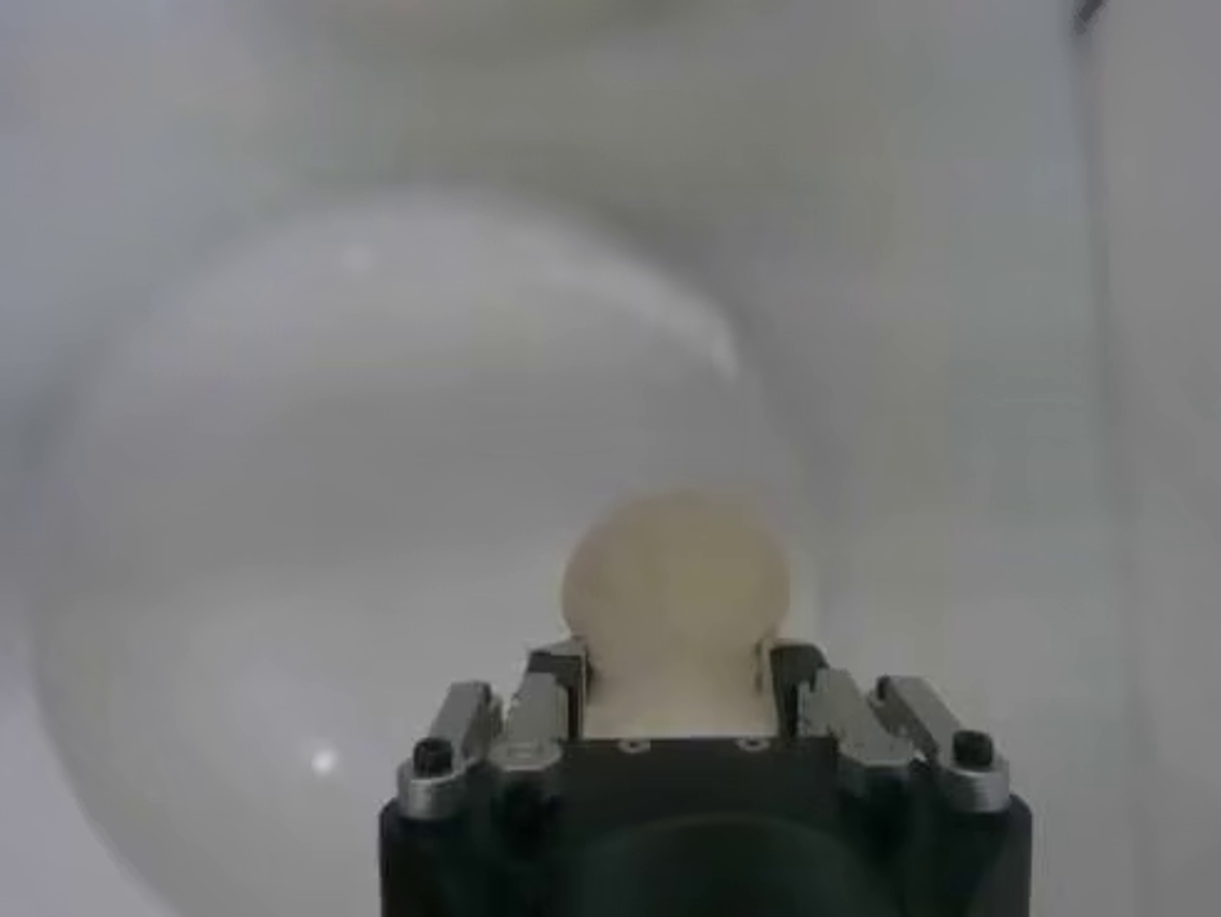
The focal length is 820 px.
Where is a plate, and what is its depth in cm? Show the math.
Location: (280, 502)
Opposite edges: (73, 773), (661, 272)
Size in the image = √((661 - 73)² + (773 - 272)²) = 772 px
Actual size ≈ 30.8 cm
Depth = focal length · actual size / size in the image = 820 · 30.8 / 772 = 32.7 cm
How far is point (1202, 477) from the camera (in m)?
0.394
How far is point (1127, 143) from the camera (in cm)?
42.0
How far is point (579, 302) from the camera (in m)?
0.358
